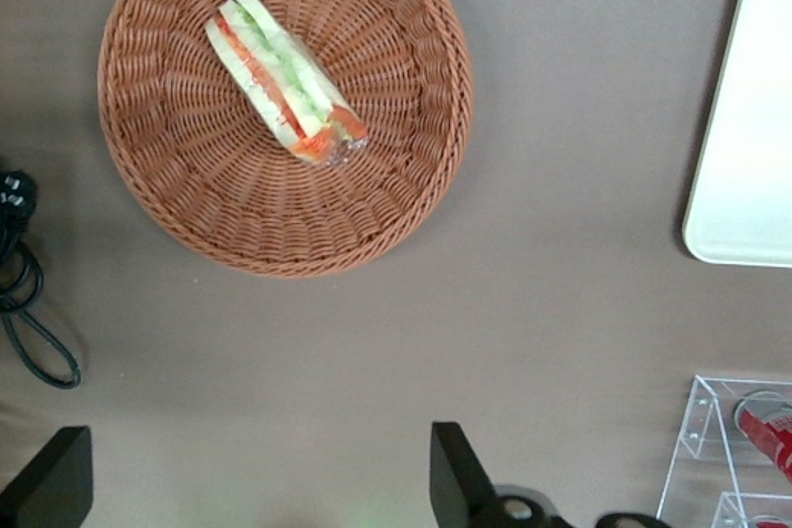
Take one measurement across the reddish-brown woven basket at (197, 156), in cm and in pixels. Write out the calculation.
Real size ≈ 29.0 cm
Edge pixels: (99, 88), (470, 88)
Apparent size = 470 - 99 = 371 px
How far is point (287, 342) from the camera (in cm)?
58.6
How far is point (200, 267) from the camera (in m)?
0.566
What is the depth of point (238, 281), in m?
0.569
